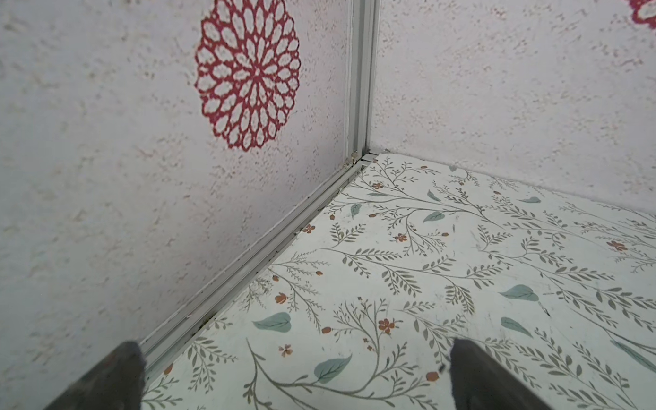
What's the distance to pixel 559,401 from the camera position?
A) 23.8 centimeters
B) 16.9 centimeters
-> A
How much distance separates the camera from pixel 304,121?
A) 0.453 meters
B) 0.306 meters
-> A
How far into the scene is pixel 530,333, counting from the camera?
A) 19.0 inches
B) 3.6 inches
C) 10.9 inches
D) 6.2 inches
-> C
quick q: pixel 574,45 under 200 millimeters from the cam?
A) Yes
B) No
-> B
